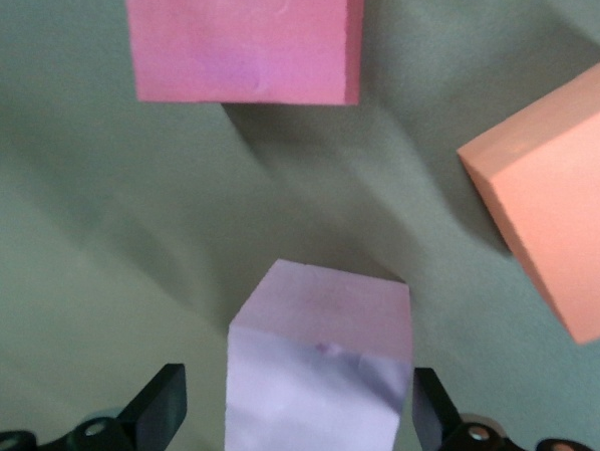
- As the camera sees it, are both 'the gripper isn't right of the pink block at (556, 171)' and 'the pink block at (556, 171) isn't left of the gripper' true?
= yes
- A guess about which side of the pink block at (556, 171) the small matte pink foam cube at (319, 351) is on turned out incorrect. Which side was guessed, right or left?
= right
